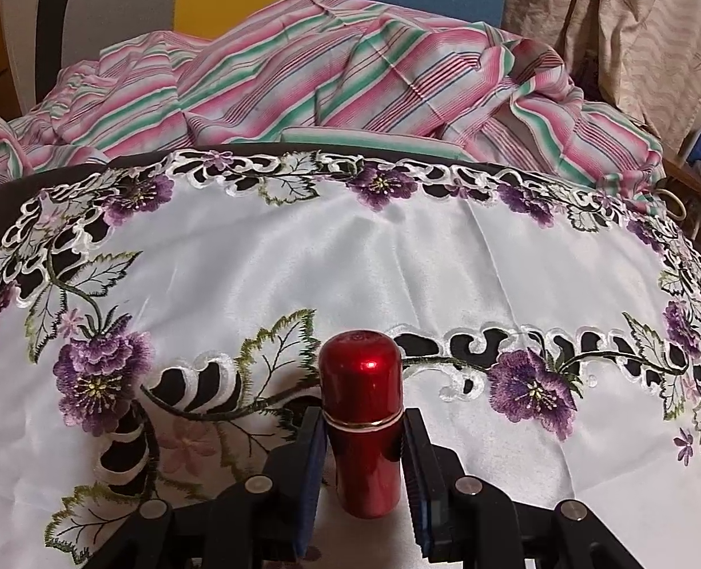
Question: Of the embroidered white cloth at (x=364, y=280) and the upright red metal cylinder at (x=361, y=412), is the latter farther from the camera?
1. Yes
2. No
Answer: 2. No

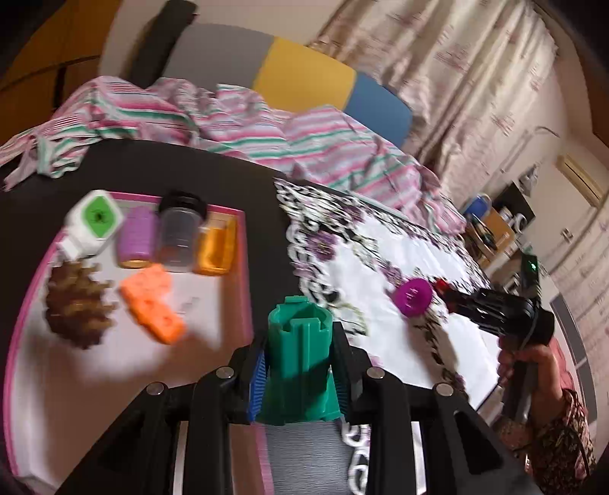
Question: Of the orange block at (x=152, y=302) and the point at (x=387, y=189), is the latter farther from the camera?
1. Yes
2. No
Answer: 1. Yes

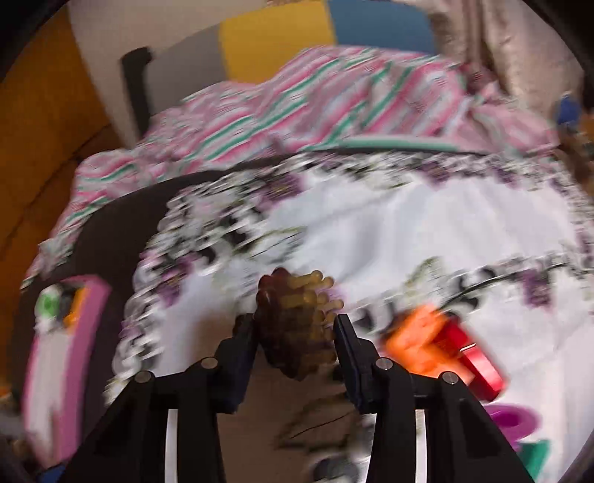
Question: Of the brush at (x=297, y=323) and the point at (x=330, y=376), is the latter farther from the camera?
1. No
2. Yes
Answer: 2. Yes

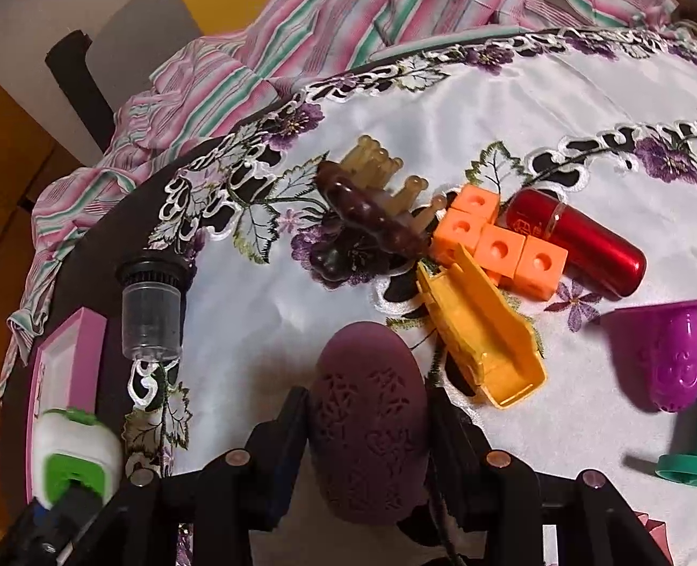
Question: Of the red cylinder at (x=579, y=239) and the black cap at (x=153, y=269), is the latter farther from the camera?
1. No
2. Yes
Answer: 2. Yes

